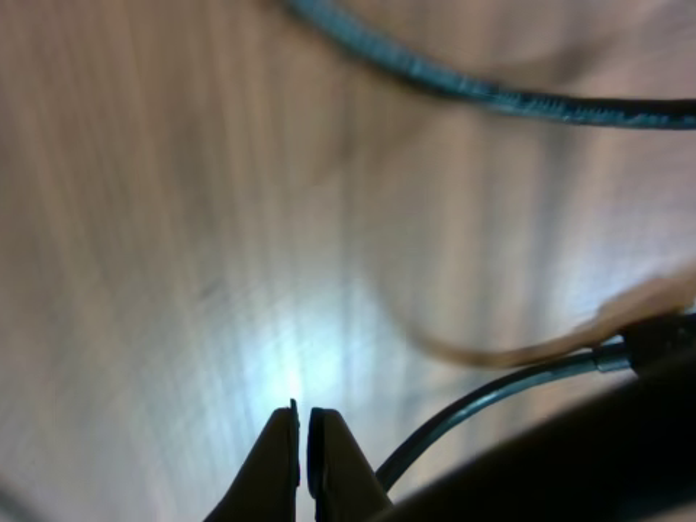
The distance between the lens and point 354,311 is 5.6 inches.
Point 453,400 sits 6.2 inches from the camera.
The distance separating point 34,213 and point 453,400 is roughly 5.7 inches.
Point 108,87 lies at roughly 4.5 inches from the camera.
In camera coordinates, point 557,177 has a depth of 4.7 inches.
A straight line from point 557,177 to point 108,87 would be 4.5 inches long.
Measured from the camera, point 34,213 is 5.2 inches away.
